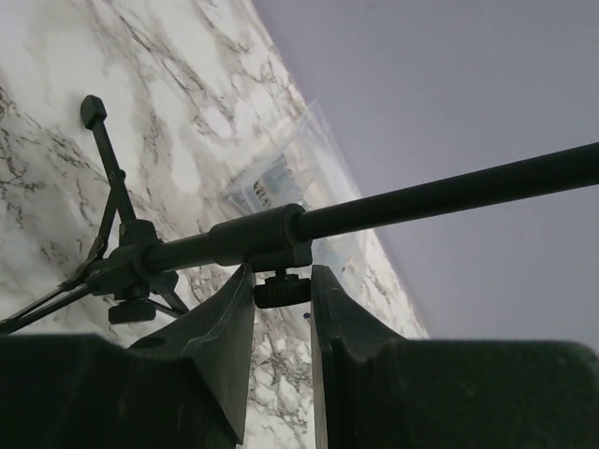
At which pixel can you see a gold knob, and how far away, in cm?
I can't spot any gold knob.
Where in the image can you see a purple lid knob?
I can't answer that: there isn't a purple lid knob in the photo.
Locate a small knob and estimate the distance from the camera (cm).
(281,290), 13.3 cm
